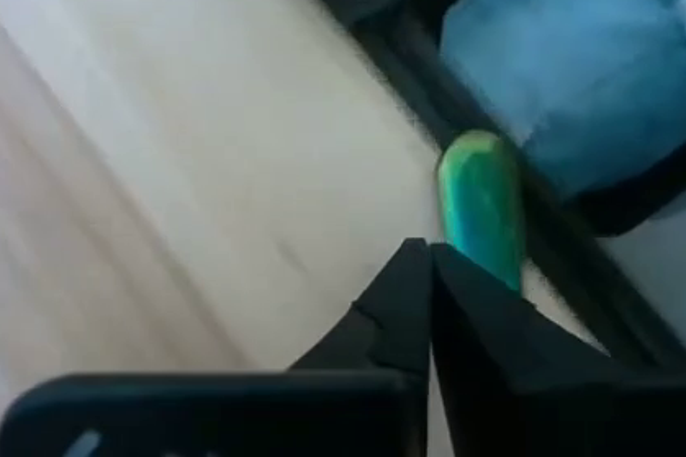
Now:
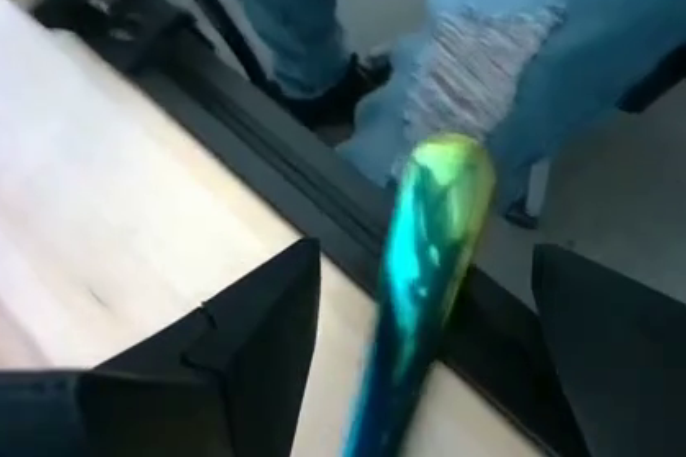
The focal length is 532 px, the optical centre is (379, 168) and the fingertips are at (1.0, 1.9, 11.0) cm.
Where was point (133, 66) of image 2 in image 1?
[358, 21]
